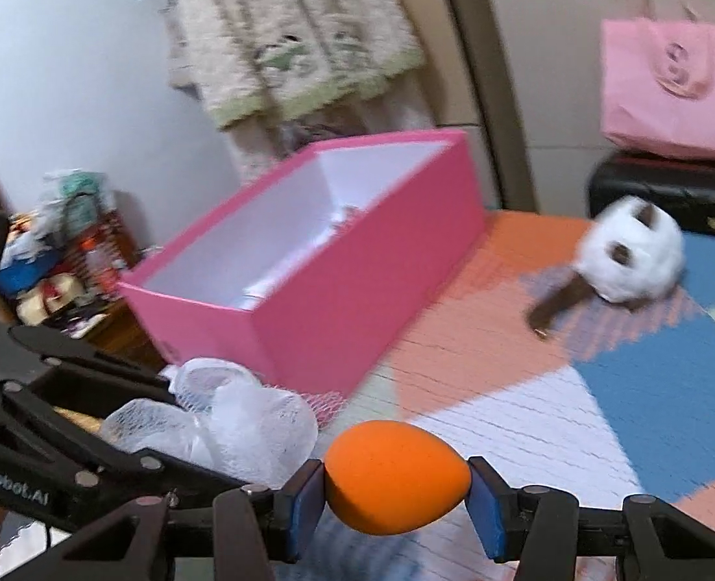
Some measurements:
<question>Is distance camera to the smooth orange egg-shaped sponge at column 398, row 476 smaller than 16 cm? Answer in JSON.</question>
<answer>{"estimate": true}</answer>
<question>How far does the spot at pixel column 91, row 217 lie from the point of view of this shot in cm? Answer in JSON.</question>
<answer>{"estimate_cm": 124.6}</answer>
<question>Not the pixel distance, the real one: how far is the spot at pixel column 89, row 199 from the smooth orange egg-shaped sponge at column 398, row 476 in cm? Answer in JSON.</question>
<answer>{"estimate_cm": 139.4}</answer>
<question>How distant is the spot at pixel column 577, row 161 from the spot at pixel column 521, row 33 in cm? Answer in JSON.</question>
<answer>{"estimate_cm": 32.4}</answer>
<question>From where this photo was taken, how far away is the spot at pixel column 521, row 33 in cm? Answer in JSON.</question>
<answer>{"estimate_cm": 91.7}</answer>
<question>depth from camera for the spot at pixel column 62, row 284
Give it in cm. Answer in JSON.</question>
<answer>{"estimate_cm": 114.0}</answer>
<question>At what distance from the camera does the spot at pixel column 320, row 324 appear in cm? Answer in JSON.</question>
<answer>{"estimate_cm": 31.3}</answer>
